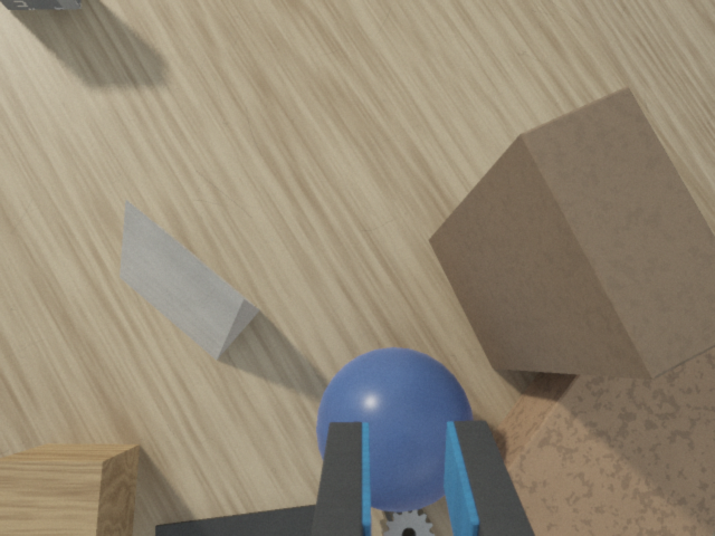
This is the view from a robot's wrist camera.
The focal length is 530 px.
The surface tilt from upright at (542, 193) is 0 deg.
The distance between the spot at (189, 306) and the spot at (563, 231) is 16.7 cm.
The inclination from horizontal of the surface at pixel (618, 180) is 0 deg.
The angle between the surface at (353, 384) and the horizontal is 52 deg.
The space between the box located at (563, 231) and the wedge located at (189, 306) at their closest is 9.2 cm.
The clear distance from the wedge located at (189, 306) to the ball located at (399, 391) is 4.8 cm.
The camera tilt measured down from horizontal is 80 deg.
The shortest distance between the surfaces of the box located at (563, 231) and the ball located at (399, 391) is 2.5 cm.
